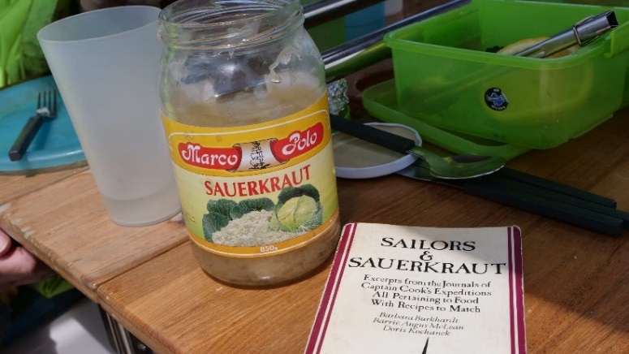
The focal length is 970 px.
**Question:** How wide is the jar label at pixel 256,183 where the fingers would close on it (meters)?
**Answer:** 0.096

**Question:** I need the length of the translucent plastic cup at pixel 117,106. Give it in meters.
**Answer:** 0.151

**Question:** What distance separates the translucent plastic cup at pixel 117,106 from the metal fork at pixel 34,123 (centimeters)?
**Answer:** 22.5

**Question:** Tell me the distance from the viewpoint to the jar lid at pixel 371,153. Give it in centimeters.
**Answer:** 76.2

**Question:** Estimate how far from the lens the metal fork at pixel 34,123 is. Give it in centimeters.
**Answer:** 86.0

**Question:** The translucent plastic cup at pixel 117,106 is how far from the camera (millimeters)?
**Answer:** 665

